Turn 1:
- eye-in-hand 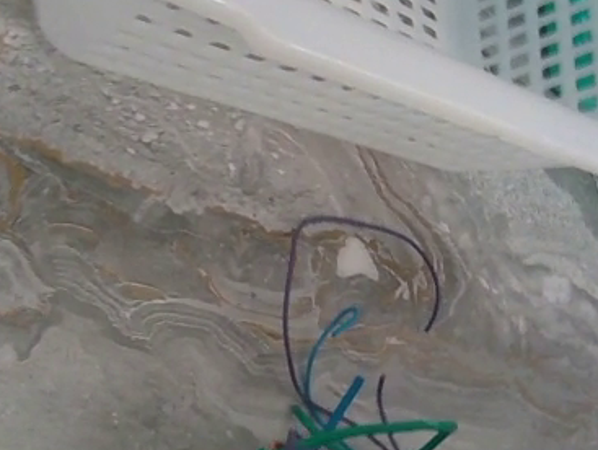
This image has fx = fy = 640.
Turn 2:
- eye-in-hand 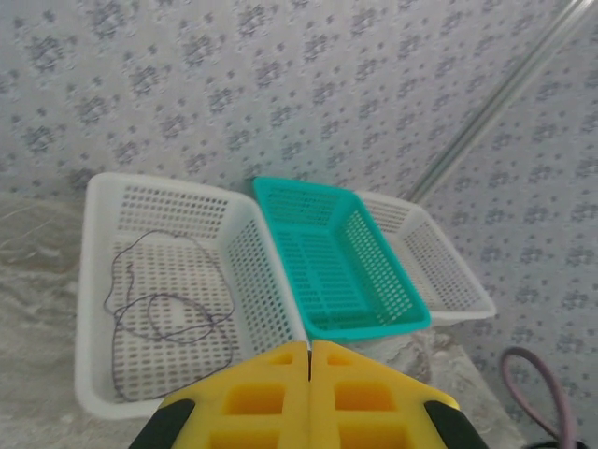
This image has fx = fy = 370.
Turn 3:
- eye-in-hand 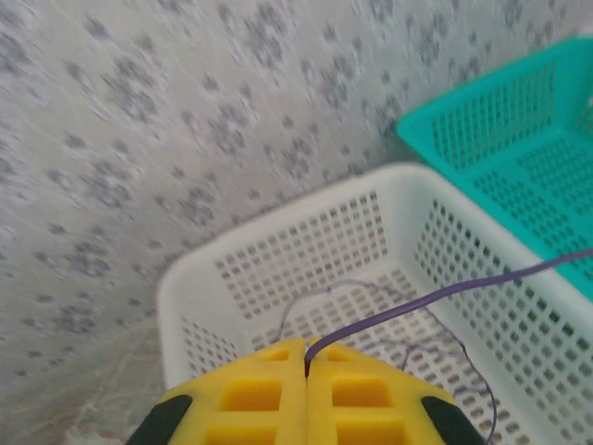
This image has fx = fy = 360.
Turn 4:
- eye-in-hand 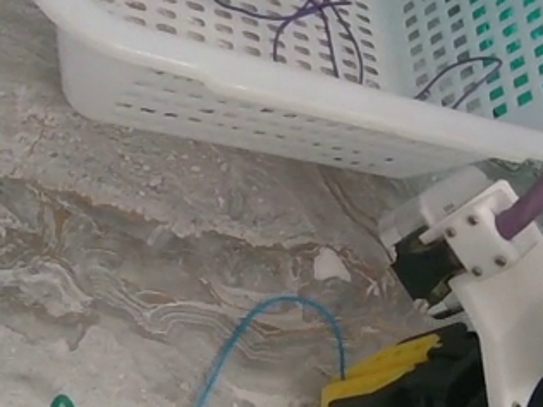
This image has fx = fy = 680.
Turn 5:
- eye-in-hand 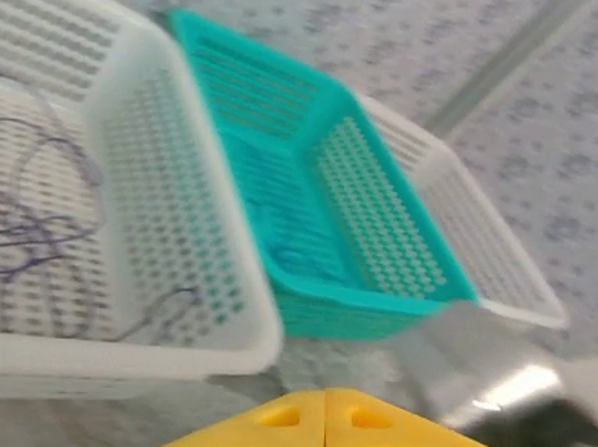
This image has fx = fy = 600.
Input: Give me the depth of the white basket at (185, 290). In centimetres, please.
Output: Roughly 39.2 cm.
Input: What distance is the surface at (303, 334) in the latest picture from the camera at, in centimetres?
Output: Roughly 52.3 cm.
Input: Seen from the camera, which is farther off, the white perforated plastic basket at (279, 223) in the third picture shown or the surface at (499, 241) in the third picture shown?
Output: The white perforated plastic basket at (279, 223) in the third picture shown.
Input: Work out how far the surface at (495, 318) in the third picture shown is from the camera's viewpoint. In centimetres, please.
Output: Roughly 28.4 cm.
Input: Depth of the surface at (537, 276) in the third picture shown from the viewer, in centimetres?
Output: Roughly 24.3 cm.
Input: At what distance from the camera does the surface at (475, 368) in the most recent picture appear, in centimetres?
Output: Roughly 11.3 cm.
